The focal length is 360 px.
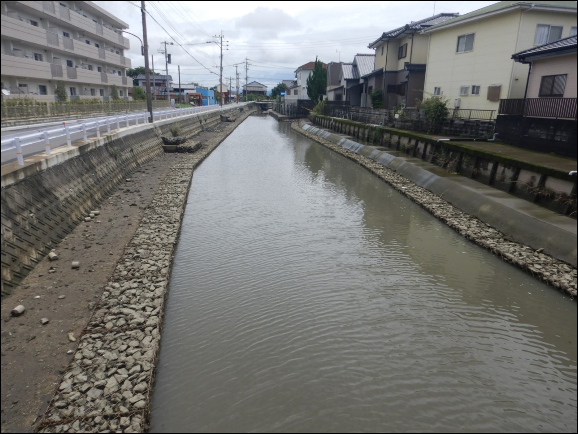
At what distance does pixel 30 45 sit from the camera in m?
9.59

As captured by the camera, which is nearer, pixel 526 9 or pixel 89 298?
pixel 526 9

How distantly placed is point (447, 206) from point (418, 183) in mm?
3604

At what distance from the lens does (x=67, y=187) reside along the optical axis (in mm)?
9555

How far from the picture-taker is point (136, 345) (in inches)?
207

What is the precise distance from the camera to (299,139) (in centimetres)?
3666

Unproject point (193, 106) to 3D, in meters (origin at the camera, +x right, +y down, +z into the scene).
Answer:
(-17.60, -20.42, 65.94)

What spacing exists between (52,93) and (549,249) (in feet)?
89.9

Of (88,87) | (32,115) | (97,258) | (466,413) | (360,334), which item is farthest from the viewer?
(88,87)

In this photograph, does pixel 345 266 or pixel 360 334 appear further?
pixel 345 266

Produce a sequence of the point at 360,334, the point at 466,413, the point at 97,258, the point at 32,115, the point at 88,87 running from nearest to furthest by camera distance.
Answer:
1. the point at 466,413
2. the point at 360,334
3. the point at 97,258
4. the point at 32,115
5. the point at 88,87

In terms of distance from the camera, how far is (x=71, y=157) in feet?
34.6

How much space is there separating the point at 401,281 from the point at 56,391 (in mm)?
6324

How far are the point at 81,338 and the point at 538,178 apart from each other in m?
6.49

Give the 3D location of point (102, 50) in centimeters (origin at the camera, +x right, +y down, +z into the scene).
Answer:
(-1524, -1360, 2930)

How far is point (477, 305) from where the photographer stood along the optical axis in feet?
21.8

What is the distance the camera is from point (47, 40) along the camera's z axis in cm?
991

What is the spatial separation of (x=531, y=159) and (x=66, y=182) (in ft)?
34.1

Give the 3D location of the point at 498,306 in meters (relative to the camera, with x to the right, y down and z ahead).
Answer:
(3.87, 1.65, 6.60)

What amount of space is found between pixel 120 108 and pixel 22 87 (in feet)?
45.9

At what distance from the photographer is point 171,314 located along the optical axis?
21.2ft

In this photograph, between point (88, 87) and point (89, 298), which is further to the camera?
point (88, 87)

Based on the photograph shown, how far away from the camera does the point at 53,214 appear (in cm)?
826
